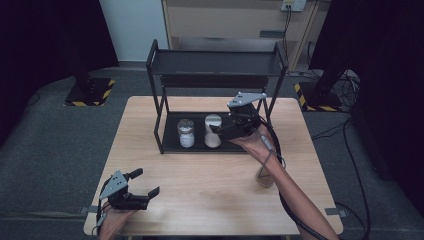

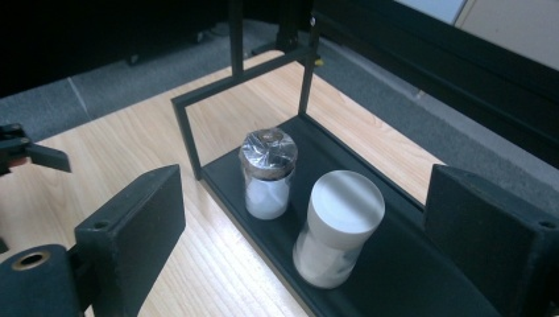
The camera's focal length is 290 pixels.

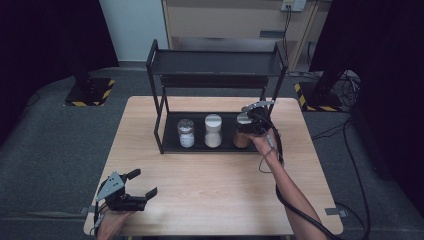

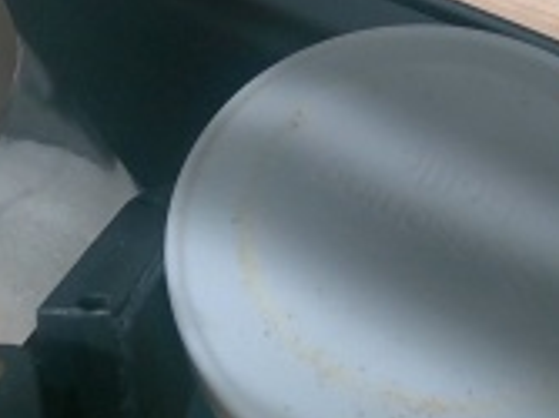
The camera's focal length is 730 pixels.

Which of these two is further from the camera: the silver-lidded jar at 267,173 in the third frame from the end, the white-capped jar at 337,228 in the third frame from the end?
The silver-lidded jar
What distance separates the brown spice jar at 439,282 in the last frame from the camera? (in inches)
3.3 inches
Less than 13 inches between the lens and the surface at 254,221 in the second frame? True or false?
False
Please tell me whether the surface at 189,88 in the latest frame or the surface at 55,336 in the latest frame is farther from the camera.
The surface at 189,88 in the latest frame
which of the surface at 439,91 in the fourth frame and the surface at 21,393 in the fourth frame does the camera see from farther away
The surface at 439,91 in the fourth frame
